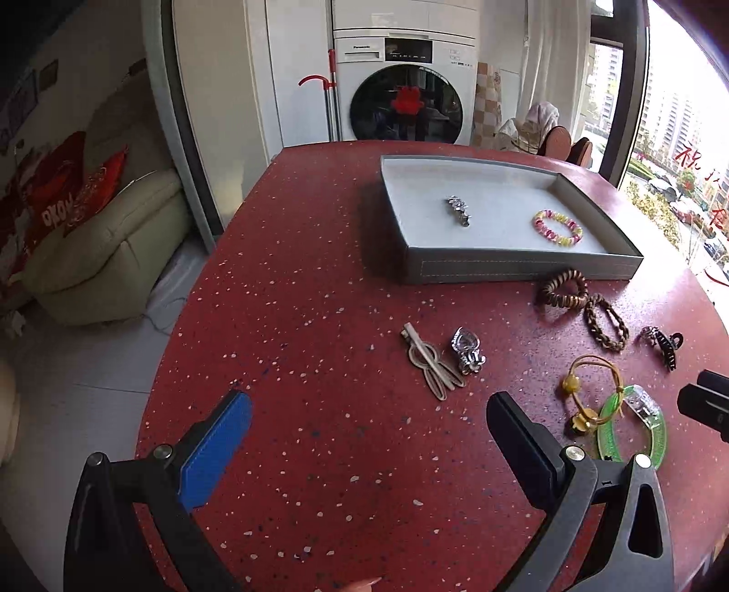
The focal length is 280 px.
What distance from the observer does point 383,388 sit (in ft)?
0.55

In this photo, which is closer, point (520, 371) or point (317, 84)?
point (520, 371)

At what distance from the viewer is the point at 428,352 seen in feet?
0.58

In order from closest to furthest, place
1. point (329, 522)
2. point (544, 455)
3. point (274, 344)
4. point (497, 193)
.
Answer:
point (544, 455), point (329, 522), point (274, 344), point (497, 193)

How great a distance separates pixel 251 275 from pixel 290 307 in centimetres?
6.2

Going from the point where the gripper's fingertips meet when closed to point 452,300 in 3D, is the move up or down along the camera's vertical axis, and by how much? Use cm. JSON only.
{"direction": "up", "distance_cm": 4.3}

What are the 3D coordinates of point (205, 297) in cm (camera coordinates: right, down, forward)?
(-14.9, -1.3, 22.7)

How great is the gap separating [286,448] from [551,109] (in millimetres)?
1262

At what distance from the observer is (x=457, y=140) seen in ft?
3.58

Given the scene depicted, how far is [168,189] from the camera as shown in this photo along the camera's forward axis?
2.537 ft

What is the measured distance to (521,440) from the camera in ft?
0.25

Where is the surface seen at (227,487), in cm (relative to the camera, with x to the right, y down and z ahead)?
(-8.3, 10.4, 12.7)

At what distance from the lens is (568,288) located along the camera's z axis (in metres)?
0.22

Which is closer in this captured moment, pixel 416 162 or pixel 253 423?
pixel 253 423

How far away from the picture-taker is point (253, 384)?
17.2cm

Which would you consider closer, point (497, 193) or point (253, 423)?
point (253, 423)

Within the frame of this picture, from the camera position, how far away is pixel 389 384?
0.17 m

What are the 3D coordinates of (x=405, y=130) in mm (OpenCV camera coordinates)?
(168, -795, 1046)

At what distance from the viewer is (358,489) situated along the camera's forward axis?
12.8 cm

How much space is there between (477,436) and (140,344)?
121.2 centimetres

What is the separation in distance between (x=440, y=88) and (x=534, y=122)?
419 millimetres

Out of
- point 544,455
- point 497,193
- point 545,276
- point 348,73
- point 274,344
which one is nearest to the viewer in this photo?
point 544,455

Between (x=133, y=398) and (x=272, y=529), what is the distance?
1.00 m

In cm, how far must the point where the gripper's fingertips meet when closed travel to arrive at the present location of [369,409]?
3.7

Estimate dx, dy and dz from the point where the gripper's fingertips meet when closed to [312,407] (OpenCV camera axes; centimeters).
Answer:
(-3.3, 2.4, 3.1)

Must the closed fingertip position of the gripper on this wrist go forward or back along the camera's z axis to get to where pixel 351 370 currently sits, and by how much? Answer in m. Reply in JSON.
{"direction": "forward", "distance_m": 0.047}

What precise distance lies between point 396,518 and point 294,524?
55mm
